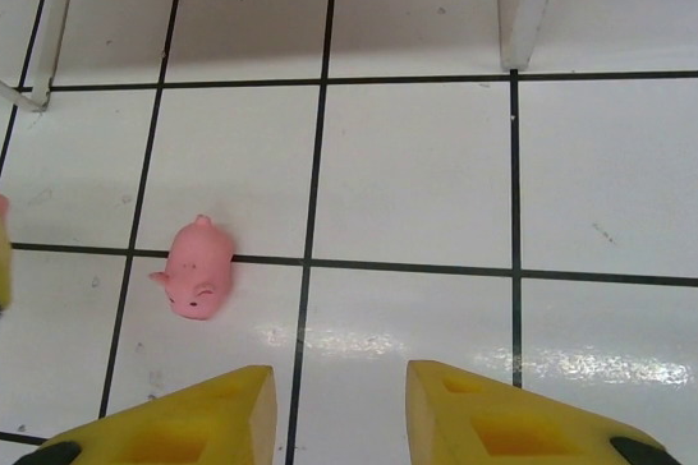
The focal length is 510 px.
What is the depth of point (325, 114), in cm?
27.4
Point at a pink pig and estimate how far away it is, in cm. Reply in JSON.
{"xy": [196, 276], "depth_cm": 23.8}
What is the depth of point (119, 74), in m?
0.308
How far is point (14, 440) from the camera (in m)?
0.261
